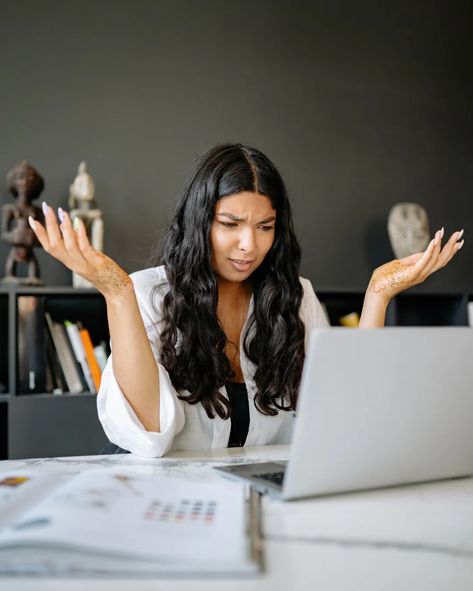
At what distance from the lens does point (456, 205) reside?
114 inches

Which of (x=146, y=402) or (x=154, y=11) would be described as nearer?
(x=146, y=402)

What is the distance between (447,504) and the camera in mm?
771

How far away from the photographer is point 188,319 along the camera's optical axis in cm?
150

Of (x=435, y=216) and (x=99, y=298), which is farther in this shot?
(x=435, y=216)

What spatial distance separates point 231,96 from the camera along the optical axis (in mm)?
2613

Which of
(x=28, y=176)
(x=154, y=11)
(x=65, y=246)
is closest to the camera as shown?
(x=65, y=246)

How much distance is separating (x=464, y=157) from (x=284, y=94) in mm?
974

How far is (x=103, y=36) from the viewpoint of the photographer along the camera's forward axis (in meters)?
2.47

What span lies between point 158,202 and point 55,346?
0.75m

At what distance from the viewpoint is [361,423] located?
0.73 metres

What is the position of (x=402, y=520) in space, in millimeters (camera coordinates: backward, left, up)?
(-703, -199, -270)

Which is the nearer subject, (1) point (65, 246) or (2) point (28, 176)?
(1) point (65, 246)

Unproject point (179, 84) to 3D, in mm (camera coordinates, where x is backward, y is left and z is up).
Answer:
(-2551, 249, 920)

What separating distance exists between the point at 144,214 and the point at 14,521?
6.38 feet

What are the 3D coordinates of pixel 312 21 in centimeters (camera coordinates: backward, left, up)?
(-274, -35, 128)

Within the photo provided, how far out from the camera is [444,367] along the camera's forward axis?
2.48ft

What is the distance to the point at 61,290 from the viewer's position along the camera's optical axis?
6.89 feet

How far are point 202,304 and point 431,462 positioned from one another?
81 centimetres

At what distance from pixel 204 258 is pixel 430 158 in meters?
1.78

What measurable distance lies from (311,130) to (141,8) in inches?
35.7

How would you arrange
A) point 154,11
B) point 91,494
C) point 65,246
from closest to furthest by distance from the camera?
point 91,494
point 65,246
point 154,11

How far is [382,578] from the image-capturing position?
55cm
